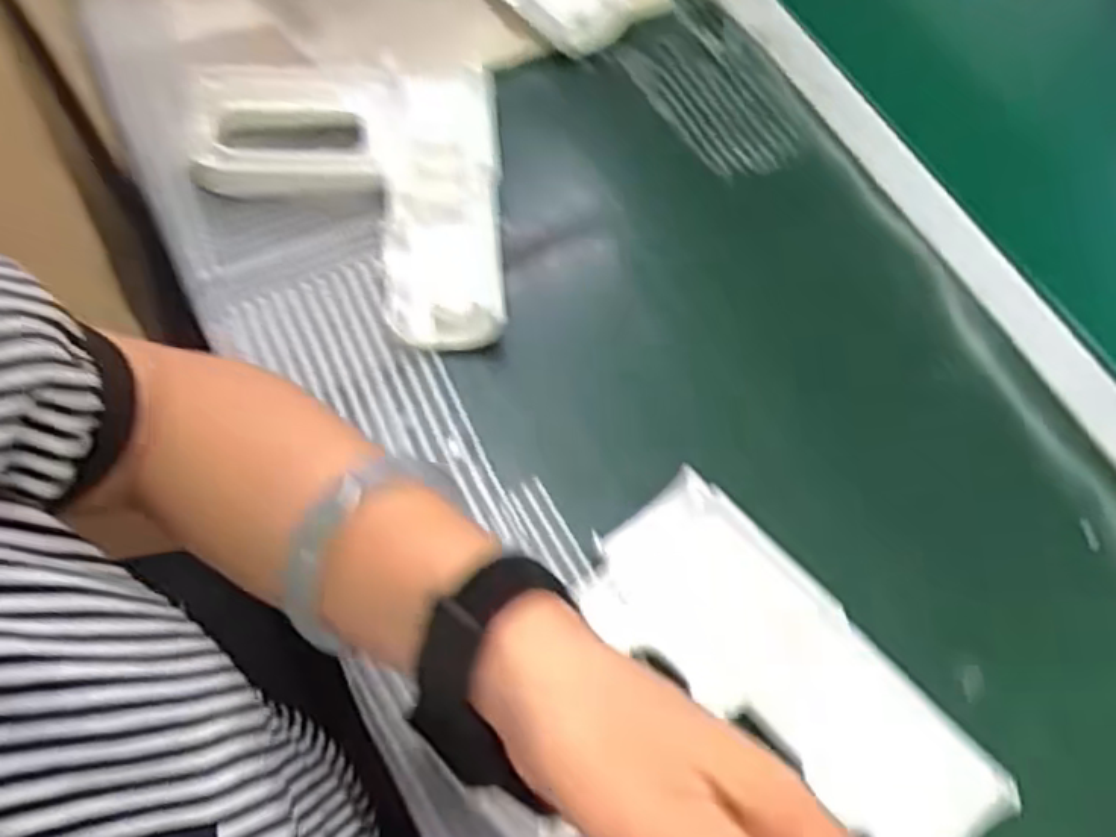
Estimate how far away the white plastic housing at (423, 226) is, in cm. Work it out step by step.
Opposite edges: (190, 173), (500, 173)
Physical size ≈ 18.7 cm
Size in pixels = 500 − 190 = 310 px
Focal length ≈ 990 px
Depth = focal length × physical size ÷ size in pixels = 990 × 18.7 ÷ 310 = 59.7 cm
